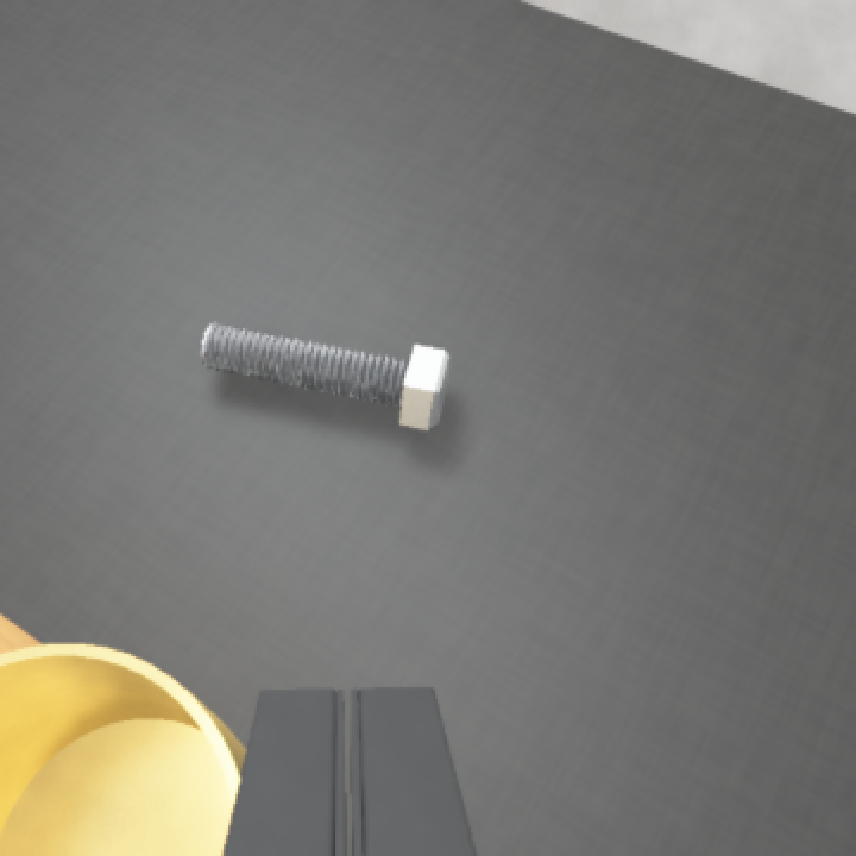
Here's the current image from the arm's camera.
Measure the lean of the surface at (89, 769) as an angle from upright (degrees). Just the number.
90
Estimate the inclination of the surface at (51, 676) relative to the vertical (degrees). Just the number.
1
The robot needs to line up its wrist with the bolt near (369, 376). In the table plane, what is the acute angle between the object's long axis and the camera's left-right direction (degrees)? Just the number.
13
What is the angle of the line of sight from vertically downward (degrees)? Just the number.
27
